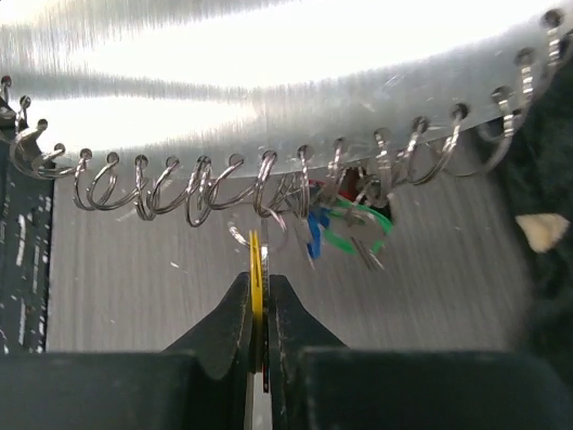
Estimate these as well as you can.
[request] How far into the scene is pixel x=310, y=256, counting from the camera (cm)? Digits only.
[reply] 36.0
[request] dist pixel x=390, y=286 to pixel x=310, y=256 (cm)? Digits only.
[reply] 7.7
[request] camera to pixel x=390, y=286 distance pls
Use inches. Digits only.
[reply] 14.7
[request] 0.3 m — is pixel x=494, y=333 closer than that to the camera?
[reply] No.
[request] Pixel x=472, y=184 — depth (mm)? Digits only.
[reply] 409
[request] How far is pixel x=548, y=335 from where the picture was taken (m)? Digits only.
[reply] 0.304
